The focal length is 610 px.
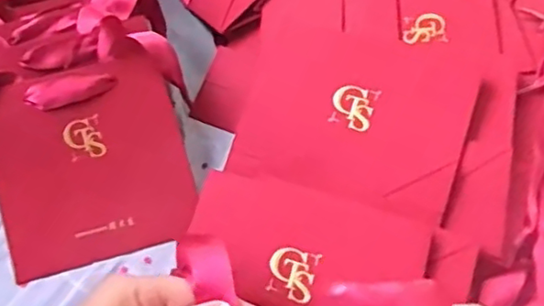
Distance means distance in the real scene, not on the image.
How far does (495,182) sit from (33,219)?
30.3 cm

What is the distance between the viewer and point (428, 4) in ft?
1.711

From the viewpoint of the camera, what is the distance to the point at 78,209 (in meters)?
0.422

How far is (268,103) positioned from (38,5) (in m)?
0.214

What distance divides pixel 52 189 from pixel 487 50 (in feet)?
1.114

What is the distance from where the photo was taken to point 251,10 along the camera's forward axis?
552 millimetres

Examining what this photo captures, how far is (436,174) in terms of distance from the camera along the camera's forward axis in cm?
40.7

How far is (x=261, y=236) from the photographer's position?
388 mm

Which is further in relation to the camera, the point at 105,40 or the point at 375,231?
the point at 105,40

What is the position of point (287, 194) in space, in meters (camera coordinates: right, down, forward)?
(0.009, 0.027, 0.407)

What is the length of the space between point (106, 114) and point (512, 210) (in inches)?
10.81

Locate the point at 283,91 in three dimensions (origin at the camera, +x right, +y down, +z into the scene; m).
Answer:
(0.007, -0.044, 0.441)

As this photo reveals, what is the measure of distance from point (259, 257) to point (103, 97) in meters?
0.166

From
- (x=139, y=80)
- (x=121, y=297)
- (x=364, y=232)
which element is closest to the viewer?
(x=121, y=297)

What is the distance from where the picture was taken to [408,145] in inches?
16.49

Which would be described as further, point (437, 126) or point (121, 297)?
point (437, 126)

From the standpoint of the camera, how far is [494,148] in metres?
0.417

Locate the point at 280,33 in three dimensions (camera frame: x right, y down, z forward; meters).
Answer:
(0.006, -0.100, 0.513)

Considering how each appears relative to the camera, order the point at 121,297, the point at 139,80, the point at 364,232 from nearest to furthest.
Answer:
the point at 121,297, the point at 364,232, the point at 139,80

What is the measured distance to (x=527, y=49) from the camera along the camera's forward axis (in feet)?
1.656

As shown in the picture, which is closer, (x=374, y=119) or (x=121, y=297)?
(x=121, y=297)

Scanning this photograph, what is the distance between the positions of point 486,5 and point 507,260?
0.218m

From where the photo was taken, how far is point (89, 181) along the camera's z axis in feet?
1.404
